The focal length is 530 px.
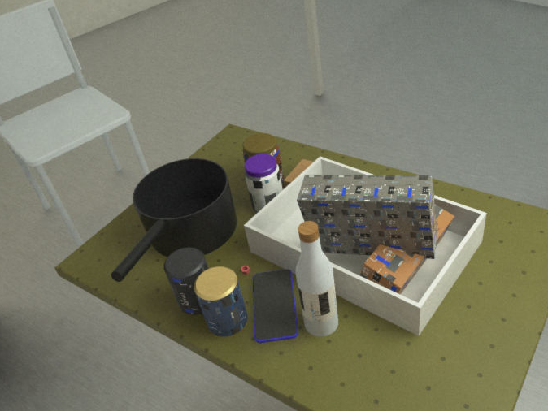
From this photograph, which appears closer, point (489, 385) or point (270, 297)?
point (489, 385)

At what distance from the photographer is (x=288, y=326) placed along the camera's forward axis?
3.045ft

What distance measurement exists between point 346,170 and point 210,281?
0.414 metres

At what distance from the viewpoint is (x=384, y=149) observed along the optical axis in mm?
2491

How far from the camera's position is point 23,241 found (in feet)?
7.730

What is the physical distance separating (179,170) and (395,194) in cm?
53.7

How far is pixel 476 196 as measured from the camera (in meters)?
1.121

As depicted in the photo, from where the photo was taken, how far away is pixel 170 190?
121.2 cm

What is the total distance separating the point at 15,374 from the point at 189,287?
4.011 ft

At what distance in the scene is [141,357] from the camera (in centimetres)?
179.8

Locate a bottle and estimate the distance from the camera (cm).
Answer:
[315,283], 82.3 cm

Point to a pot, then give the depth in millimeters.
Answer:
[180,199], 1239 millimeters

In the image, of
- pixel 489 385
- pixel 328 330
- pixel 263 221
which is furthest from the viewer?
pixel 263 221

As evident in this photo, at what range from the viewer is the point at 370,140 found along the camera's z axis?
2563 millimetres

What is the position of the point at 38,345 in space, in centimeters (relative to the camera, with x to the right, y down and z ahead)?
(-83.4, 49.7, 190.3)

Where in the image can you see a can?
[185, 277]

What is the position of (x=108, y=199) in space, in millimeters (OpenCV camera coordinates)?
(-774, -29, 2502)

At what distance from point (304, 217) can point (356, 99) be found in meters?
2.062

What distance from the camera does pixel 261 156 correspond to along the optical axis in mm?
1139

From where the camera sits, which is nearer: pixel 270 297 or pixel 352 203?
pixel 352 203

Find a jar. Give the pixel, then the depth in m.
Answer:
(262,179), 1.107 m
